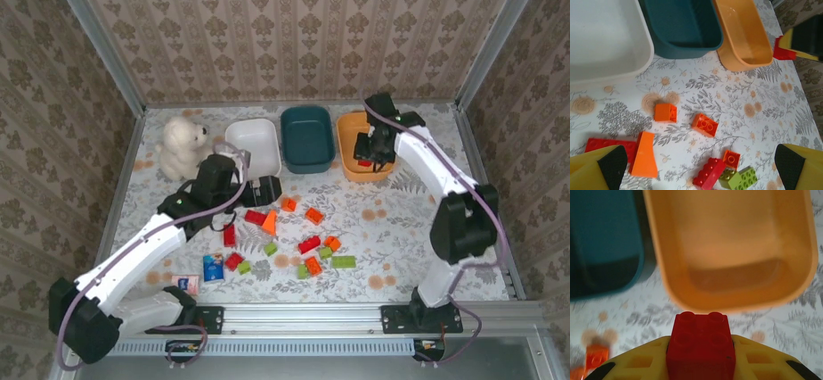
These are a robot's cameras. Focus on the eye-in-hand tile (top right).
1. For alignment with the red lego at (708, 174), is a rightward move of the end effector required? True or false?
True
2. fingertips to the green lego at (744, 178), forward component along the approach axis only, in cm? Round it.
The green lego at (744, 178): 15 cm.
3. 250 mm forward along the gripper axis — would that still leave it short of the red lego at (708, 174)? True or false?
False
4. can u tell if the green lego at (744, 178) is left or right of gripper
It's right for the green lego at (744, 178).
